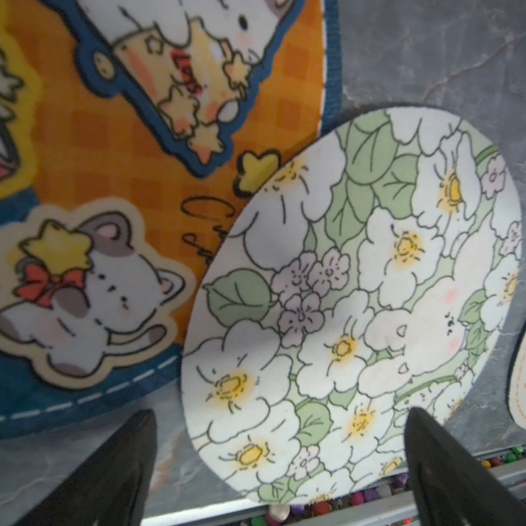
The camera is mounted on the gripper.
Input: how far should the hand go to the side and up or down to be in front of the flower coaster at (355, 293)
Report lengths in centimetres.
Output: Right: 4cm, then up: 2cm
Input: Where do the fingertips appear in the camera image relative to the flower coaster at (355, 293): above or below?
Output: Below
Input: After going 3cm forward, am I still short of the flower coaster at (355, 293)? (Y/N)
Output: Y
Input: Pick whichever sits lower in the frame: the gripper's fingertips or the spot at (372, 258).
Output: The gripper's fingertips
